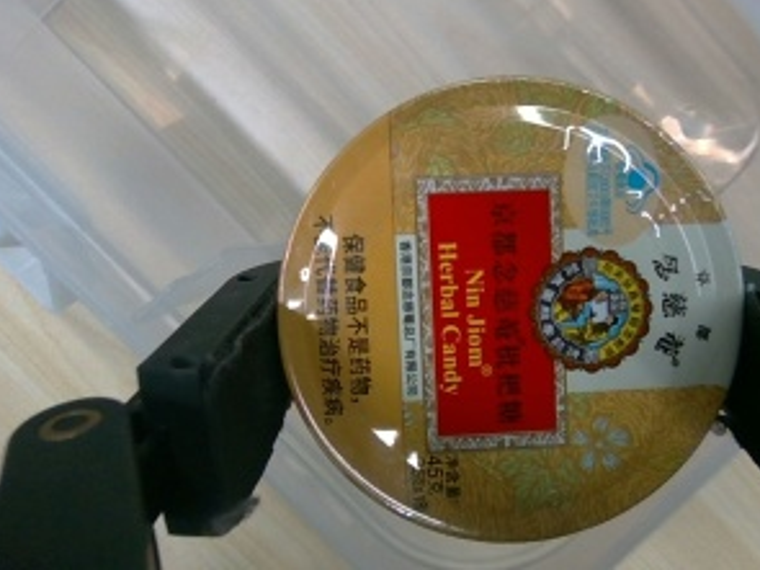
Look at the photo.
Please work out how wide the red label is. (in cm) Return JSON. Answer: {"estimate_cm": 1.3}
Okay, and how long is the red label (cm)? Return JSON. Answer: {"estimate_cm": 3.4}
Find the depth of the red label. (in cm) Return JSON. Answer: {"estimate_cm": 7.9}
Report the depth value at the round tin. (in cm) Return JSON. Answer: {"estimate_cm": 7.9}
